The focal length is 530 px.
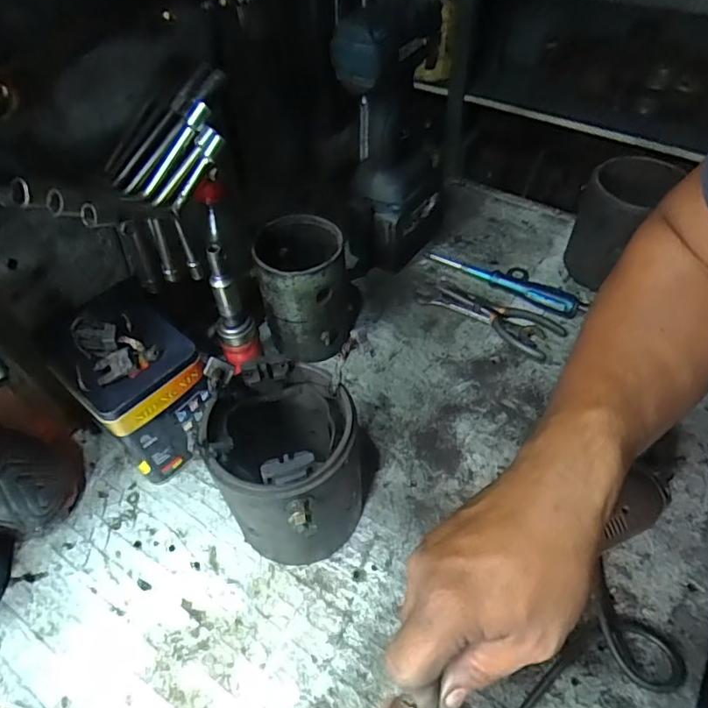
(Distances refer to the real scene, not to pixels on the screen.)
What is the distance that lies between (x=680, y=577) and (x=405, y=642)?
302 millimetres

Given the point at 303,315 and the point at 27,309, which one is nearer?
the point at 27,309

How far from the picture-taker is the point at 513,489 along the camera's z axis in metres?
0.293

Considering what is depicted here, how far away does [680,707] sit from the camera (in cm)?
38.3

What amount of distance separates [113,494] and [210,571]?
126mm

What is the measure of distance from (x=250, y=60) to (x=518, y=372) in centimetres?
44.1

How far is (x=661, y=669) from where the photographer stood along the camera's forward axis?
1.298 ft

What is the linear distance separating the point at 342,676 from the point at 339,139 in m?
0.692

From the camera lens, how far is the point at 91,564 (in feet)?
1.519

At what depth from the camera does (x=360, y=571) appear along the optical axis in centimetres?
45.2

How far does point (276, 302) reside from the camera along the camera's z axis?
52.7cm

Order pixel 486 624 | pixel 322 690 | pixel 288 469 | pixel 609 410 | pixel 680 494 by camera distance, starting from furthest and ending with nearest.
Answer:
pixel 680 494
pixel 322 690
pixel 288 469
pixel 609 410
pixel 486 624

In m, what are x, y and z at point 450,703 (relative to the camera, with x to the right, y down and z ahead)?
(0.052, 0.185, 0.283)

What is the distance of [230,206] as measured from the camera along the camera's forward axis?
20.76 inches

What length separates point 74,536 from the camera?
478 millimetres

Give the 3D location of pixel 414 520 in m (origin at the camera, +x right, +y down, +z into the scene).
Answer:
(0.055, 0.149, 0.478)

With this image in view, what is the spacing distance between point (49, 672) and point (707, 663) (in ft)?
1.638

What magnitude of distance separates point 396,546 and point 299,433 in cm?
13.0

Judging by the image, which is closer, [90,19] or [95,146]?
[90,19]

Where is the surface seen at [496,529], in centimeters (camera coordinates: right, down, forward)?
(7.5, 9.2, 27.9)

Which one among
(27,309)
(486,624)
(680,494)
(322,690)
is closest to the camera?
(486,624)

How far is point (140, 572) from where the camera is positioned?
1.495 feet

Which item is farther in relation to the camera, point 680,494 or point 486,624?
point 680,494
